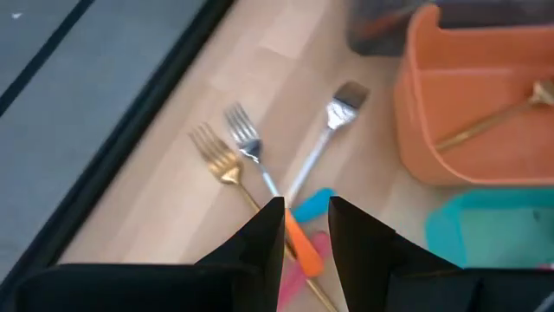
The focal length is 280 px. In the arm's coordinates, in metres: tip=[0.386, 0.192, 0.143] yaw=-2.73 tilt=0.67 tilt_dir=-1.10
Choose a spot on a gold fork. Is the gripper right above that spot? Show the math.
Gold fork: pixel (221, 160)
Spot straight below the gripper: (300, 231)
Error right in the image ≈ -0.074 m
Error up in the image ≈ 0.066 m
Image right, in the arm's axes = (cos(yaw), sin(yaw)) = (cos(-2.73), sin(-2.73)) = (-0.916, -0.400)
Image up, in the arm's axes = (-sin(yaw), cos(yaw)) = (0.400, -0.916)
Move = error right × image right + error up × image up = -0.074 × (-0.916, -0.400) + 0.066 × (0.400, -0.916) = (0.094, -0.031) m
Target = tip + move = (0.386, 0.192) + (0.094, -0.031) = (0.480, 0.161) m
Distance to move = √(0.094² + (-0.031)²) = 0.099 m
Lined up (within 0.02 m)? 0.099 ≥ 0.02, so no
